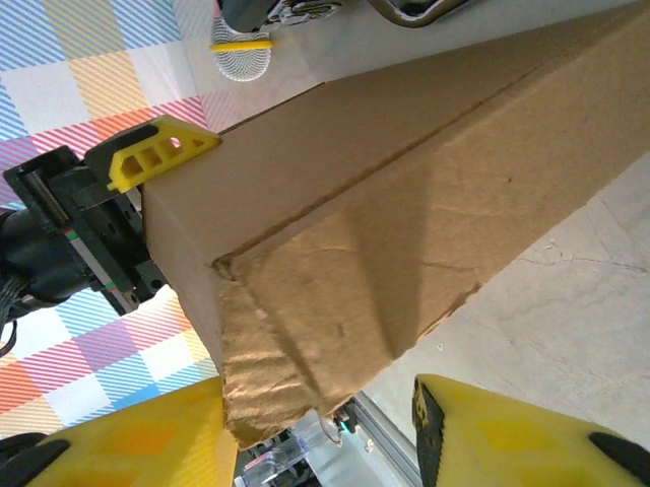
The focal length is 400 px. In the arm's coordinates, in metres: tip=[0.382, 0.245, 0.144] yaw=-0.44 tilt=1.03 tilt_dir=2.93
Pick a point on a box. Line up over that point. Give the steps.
Box: pixel (352, 212)
Spot straight below the gripper: (629, 223)
Offset right in the picture ≈ -0.007 m
Offset up in the picture ≈ 0.043 m
Picture right, in the arm's axes = (cos(yaw), sin(yaw)) = (cos(-0.44), sin(-0.44)) = (0.905, -0.426)
Picture up, in the arm's axes = (-sin(yaw), cos(yaw)) = (0.426, 0.905)
Move = offset right × picture right + offset up × picture up = -0.007 × (0.905, -0.426) + 0.043 × (0.426, 0.905) = (0.012, 0.042) m
Goal = tip + move = (0.382, 0.245) + (0.012, 0.042) = (0.394, 0.287) m
Length of the move = √(0.012² + 0.042²) = 0.044 m
Already lined up (within 0.02 m)? 0.044 ≥ 0.02, so no
